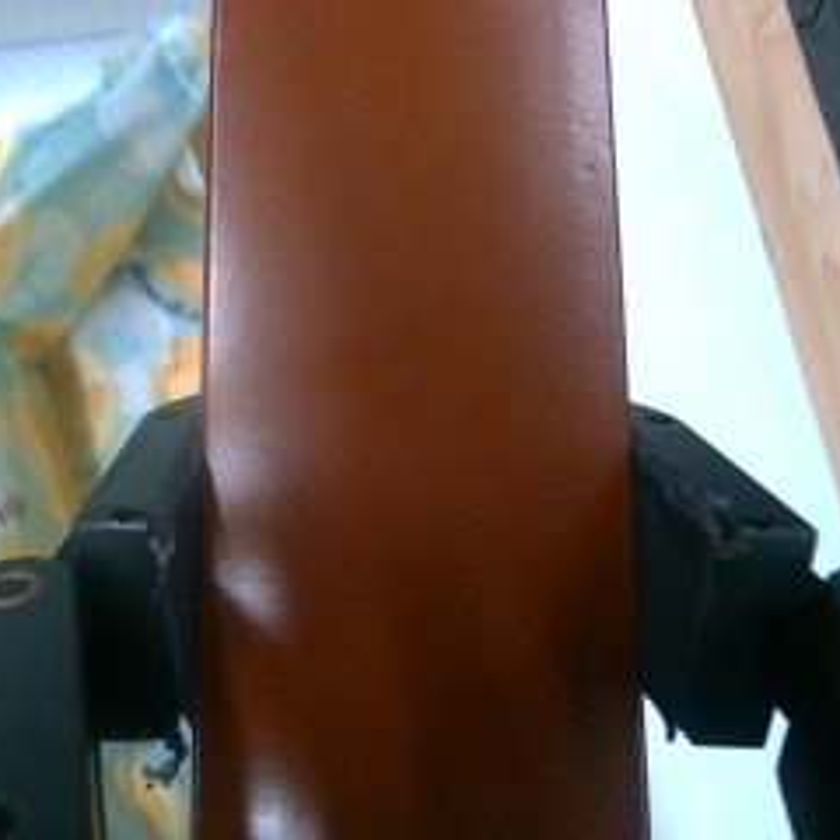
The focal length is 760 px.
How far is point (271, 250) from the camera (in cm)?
8.1
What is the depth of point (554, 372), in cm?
7.9
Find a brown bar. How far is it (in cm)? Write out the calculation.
Position in the image: (418, 656)
Edges: (208, 419), (624, 419)
Size in pixels = 624 - 208 = 416 px
Physical size ≈ 4.3 cm
Distance = focal length · physical size / size in pixels = 760 · 4.3 / 416 = 7.9 cm
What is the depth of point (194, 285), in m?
0.28
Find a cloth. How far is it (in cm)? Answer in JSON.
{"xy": [5, 341], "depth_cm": 22.9}
